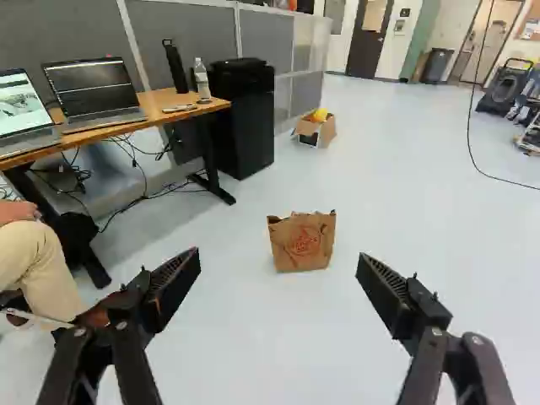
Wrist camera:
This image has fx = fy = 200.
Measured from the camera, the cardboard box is 239.9 centimetres away.
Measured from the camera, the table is 99.4 centimetres away.
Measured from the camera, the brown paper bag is 105.6 centimetres away.
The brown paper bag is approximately 33.5 centimetres in width.
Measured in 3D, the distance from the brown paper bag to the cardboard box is 182.0 centimetres.
